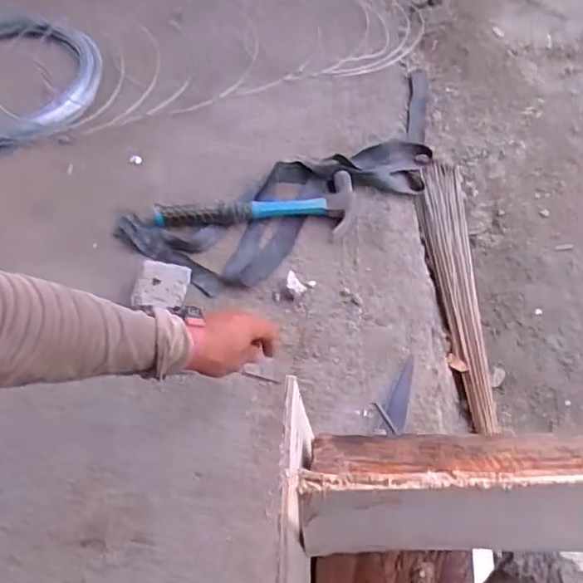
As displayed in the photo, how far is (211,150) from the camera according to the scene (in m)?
0.92

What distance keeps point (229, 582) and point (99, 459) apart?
208 mm

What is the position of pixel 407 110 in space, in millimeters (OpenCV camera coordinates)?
(188, -292, 978)

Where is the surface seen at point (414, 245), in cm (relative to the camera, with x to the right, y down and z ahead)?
(18.3, -6.8, 89.7)

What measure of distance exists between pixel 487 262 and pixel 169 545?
0.61 meters

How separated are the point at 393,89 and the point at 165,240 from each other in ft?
1.45

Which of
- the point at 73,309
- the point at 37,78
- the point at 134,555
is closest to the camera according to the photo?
the point at 73,309

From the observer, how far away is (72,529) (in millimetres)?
678

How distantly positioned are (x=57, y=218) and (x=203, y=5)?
17.07 inches

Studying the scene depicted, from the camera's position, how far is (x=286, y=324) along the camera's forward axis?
2.672 ft

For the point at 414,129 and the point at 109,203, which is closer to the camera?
the point at 109,203

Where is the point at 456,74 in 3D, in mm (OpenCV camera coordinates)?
(279, -367, 1022)

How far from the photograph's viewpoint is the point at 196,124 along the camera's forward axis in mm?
944

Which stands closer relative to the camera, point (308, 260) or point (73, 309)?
point (73, 309)

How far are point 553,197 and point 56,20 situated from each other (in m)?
0.86

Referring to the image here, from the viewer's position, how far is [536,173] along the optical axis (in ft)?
3.26

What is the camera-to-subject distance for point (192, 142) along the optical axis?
933 millimetres

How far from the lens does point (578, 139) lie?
3.357 ft

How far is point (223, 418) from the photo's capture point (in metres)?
0.75

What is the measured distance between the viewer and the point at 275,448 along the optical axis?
0.73m

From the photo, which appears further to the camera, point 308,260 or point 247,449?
point 308,260

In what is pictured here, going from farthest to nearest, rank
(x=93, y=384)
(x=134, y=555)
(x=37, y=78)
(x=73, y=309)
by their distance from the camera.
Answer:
(x=37, y=78)
(x=93, y=384)
(x=134, y=555)
(x=73, y=309)

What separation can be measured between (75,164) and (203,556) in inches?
23.11
